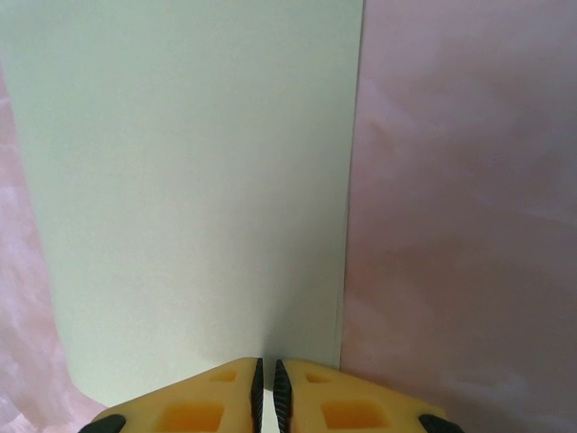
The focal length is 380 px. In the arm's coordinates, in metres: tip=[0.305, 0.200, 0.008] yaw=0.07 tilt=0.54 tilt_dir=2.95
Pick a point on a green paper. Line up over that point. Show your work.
Green paper: pixel (185, 191)
Spot straight below the gripper: (274, 375)
Gap right in the picture: about -0.024 m
Gap up in the picture: about 0.045 m
Picture right, in the arm's axes = (cos(yaw), sin(yaw)) = (cos(0.07), sin(0.07)) = (0.998, 0.070)
Picture up, in the arm's axes = (-sin(yaw), cos(yaw)) = (-0.070, 0.998)
Move = gap right * picture right + gap up * picture up = -0.024 * (0.998, 0.070) + 0.045 * (-0.070, 0.998) = (-0.027, 0.043) m
New position = tip + move = (0.305, 0.200) + (-0.027, 0.043) = (0.278, 0.243) m
Length of the move = sqrt((-0.027)^2 + 0.043^2) = 0.051 m
Lined up already (within 0.02 m)? 0.051 >= 0.02, so no
